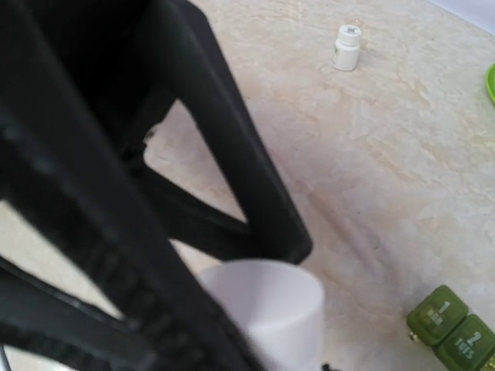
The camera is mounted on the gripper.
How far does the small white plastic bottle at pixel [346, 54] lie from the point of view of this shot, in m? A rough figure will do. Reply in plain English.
The small white plastic bottle at pixel [346, 54] lies at roughly 0.44 m from the camera.

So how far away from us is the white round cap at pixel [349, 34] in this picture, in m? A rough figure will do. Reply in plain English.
The camera is separated from the white round cap at pixel [349, 34] by 0.42 m.

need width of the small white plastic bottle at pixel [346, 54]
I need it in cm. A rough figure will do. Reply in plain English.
Measured across, the small white plastic bottle at pixel [346, 54] comes to 3 cm.

